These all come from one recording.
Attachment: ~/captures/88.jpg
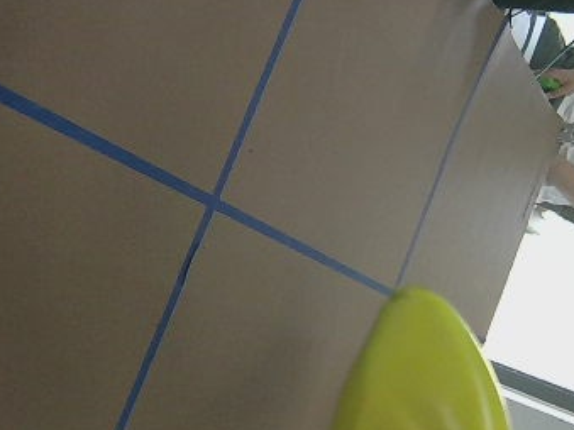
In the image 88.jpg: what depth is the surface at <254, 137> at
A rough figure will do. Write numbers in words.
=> Seventy centimetres
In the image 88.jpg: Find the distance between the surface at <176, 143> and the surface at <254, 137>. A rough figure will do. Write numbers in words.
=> Ten centimetres
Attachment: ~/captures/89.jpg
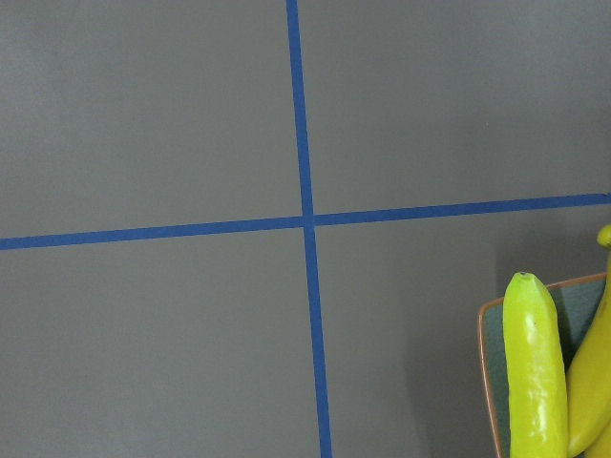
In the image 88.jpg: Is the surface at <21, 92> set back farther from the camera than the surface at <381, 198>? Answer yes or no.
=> No
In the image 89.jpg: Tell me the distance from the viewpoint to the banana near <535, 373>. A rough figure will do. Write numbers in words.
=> Thirty-one centimetres
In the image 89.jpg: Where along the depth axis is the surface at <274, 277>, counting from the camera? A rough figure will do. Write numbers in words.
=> Forty centimetres
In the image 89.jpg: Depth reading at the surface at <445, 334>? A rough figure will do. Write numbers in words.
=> Forty centimetres
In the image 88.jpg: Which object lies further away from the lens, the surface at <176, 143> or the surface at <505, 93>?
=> The surface at <505, 93>
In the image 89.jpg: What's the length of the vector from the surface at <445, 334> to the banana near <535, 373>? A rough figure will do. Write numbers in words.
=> Nine centimetres
